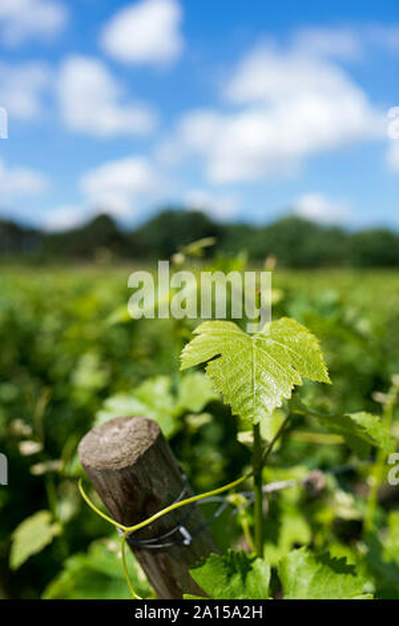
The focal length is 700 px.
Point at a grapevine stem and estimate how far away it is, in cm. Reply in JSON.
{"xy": [258, 489], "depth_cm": 60.4}
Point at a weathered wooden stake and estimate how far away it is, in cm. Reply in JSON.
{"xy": [145, 493], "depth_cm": 59.1}
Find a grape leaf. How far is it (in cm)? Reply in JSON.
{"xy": [256, 362], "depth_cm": 53.4}
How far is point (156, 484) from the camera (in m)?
0.59
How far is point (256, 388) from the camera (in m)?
0.52
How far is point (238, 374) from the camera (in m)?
0.53
